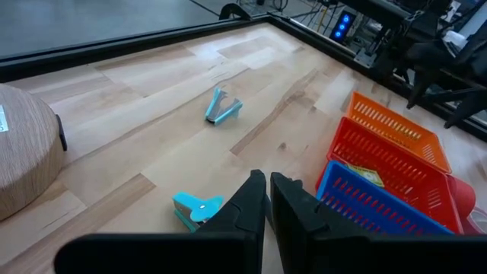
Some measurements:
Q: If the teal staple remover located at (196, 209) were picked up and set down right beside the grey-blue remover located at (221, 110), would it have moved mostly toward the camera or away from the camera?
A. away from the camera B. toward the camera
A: A
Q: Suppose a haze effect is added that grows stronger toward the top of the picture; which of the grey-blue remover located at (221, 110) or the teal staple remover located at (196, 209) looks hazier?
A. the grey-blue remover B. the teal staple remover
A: A
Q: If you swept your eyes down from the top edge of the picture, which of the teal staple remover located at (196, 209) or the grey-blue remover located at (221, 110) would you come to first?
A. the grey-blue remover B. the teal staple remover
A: A
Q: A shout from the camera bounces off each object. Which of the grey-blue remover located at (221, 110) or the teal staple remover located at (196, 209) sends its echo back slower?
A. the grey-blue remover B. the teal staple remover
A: A
